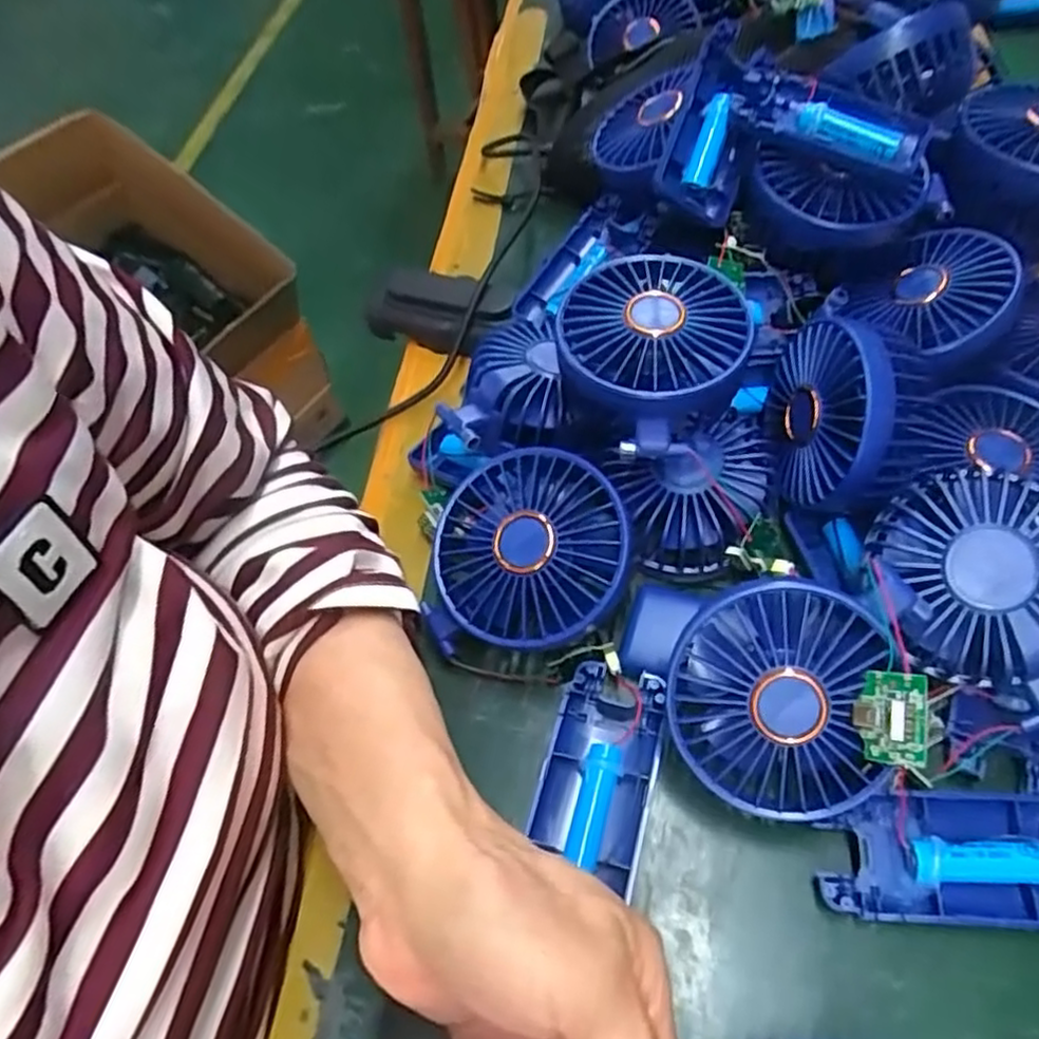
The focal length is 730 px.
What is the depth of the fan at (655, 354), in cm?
32.5
